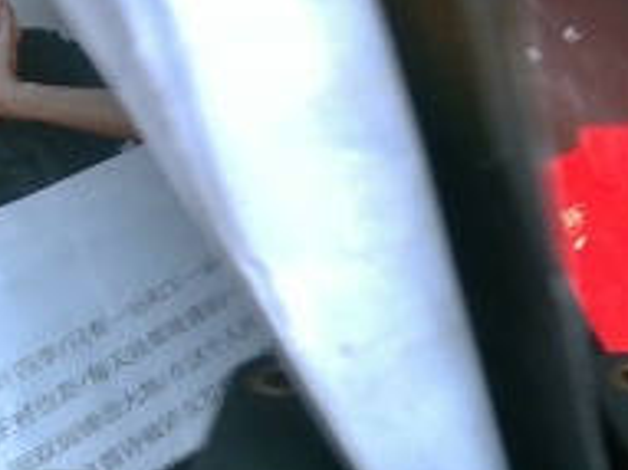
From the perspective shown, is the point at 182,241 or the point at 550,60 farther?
the point at 550,60

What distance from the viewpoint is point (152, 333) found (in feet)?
0.383

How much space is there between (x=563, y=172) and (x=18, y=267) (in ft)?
0.329

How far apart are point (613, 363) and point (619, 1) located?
0.383 ft

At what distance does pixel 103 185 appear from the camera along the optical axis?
125 mm

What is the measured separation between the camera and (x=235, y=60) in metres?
0.065

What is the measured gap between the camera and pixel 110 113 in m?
0.130

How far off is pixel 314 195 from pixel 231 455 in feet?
0.086

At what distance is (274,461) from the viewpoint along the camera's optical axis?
0.067m

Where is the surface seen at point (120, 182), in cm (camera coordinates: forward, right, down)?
(12.6, -3.4, -0.9)

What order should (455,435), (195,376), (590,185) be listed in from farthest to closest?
1. (590,185)
2. (195,376)
3. (455,435)

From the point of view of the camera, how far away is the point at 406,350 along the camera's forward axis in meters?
0.063

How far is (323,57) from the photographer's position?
6.5cm

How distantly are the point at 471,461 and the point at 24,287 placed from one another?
0.080 metres

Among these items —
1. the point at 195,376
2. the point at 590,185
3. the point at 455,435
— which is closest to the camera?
the point at 455,435

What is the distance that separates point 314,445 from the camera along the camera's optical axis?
68mm

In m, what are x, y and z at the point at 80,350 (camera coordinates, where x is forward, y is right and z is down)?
(0.113, -0.036, 0.018)

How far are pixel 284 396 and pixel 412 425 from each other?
19mm

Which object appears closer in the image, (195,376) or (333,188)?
(333,188)

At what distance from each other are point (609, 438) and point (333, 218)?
36 mm

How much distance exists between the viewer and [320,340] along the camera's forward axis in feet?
0.208

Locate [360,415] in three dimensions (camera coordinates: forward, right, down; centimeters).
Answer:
(6.3, 0.4, 1.6)

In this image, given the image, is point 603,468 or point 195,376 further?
point 195,376
